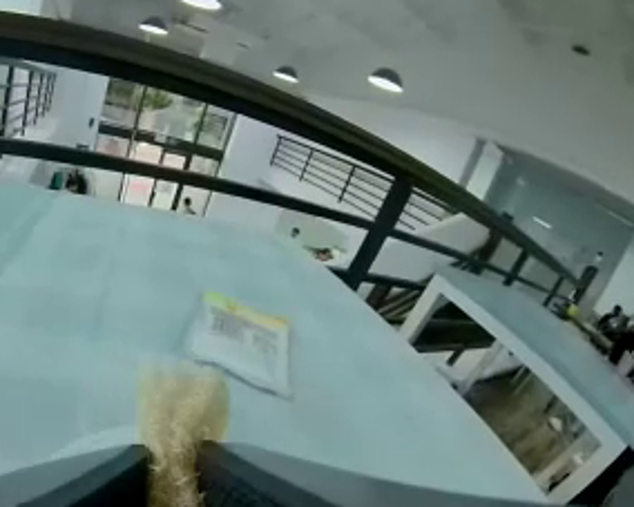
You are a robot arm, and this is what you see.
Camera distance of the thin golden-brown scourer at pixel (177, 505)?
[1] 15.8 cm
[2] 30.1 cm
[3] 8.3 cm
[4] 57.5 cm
3
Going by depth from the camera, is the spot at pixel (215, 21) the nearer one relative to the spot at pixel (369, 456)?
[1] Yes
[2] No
2
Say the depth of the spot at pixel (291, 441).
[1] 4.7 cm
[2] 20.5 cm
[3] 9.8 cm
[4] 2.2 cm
2
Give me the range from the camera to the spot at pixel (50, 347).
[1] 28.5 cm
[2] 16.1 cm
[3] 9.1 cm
2
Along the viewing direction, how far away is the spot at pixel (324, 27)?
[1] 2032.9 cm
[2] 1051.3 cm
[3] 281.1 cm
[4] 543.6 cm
4
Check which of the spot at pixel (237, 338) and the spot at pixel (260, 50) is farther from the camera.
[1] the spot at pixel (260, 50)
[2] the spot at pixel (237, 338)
1
